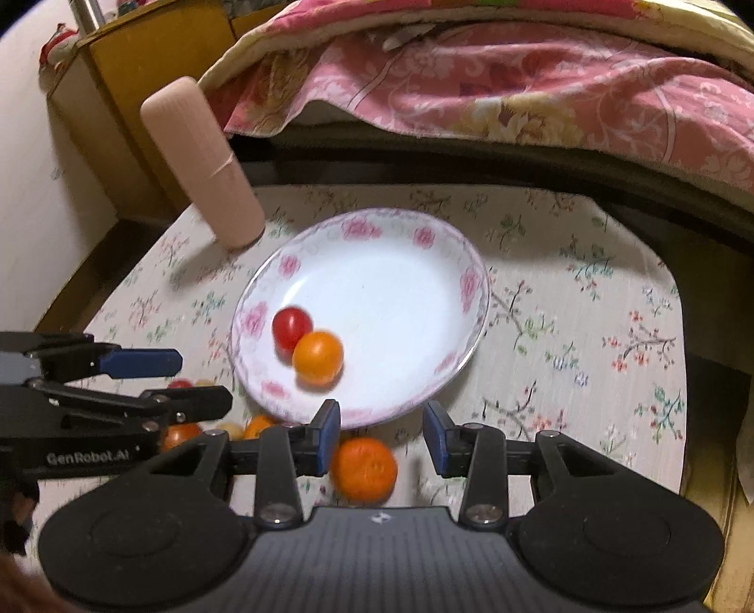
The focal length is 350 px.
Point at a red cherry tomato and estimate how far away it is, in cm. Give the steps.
Pixel: (291, 327)
Edge pixels: (275, 343), (303, 311)
Span in pixels = sqrt((303 - 275)^2 + (343 - 311)^2) = 43 px
Physical span: about 3.0 cm
Distance = focal length * physical span / span in pixels = 350 * 3.0 / 43 = 24.4 cm
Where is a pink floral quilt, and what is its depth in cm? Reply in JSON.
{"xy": [519, 76], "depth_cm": 18.9}
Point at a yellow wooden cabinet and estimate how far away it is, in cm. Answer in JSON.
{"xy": [137, 95], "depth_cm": 46.7}
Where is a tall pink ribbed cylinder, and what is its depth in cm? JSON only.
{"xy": [203, 165], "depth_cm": 26.3}
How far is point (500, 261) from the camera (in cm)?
26.6
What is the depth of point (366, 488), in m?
0.17
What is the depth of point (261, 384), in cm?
21.9
